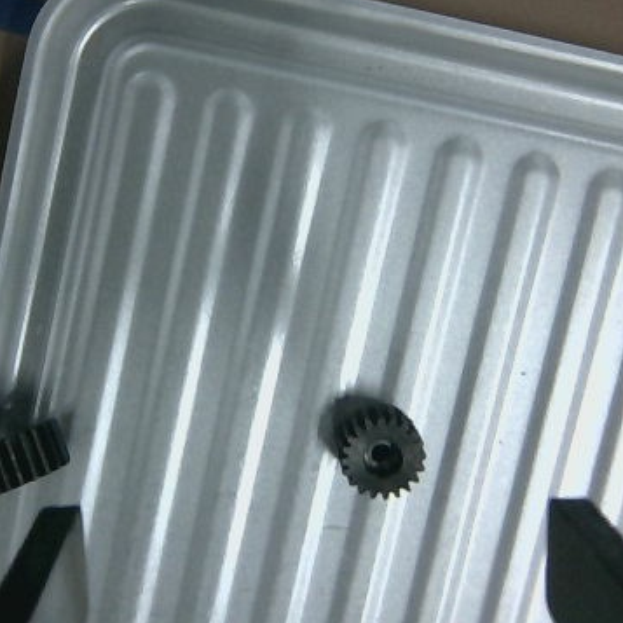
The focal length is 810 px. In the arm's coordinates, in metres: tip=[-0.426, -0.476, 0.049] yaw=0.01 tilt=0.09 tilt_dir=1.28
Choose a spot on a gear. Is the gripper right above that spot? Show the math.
Gear: at (381, 452)
Spot straight below the gripper: (291, 443)
Offset right in the picture ≈ 0.023 m
Offset up in the picture ≈ 0.000 m
Picture right, in the arm's axes = (cos(yaw), sin(yaw)) = (cos(0.01), sin(0.01)) = (1.000, 0.010)
Picture up, in the arm's axes = (-sin(yaw), cos(yaw)) = (-0.010, 1.000)
Move = offset right * picture right + offset up * picture up = 0.023 * (1.000, 0.010) + 0.000 * (-0.010, 1.000) = (0.023, 0.000) m
Goal = tip + move = (-0.426, -0.476) + (0.023, 0.000) = (-0.403, -0.476) m
Distance to move = sqrt(0.023^2 + 0.000^2) = 0.023 m
Lined up (within 0.02 m)? 0.023 >= 0.02, so no
